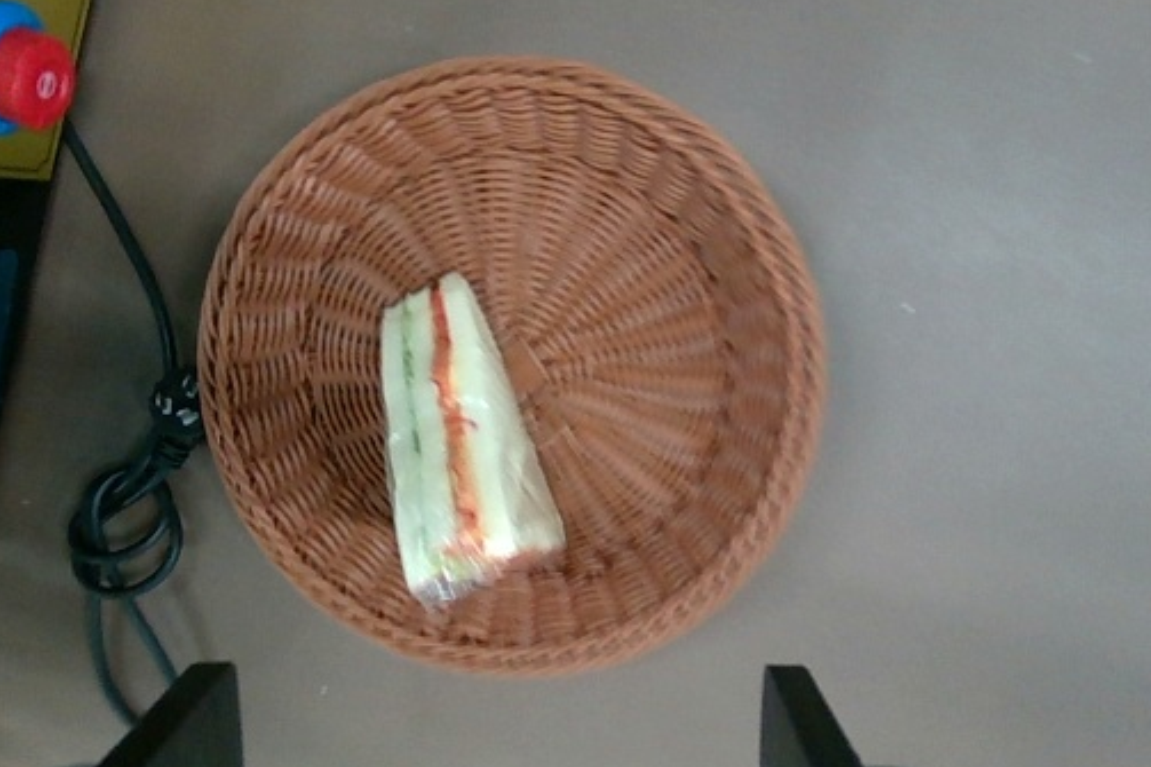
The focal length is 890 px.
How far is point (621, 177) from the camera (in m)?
0.432
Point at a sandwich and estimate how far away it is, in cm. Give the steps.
Position in the image: (465, 436)
Edge pixels: (388, 461), (519, 413)
Apparent size = √((519 − 388)² + (461 − 413)²) = 140 px
Real size ≈ 6.4 cm
Distance from the camera = focal length × real size ÷ apparent size = 890 × 6.4 ÷ 140 = 40.7 cm
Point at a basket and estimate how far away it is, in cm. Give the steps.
Position in the image: (683, 289)
Edge pixels: (200, 365), (822, 365)
Apparent size = 822 − 200 = 622 px
Real size ≈ 29.1 cm
Distance from the camera = focal length × real size ÷ apparent size = 890 × 29.1 ÷ 622 = 41.6 cm
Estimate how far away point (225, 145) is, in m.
0.455
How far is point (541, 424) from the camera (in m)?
0.455
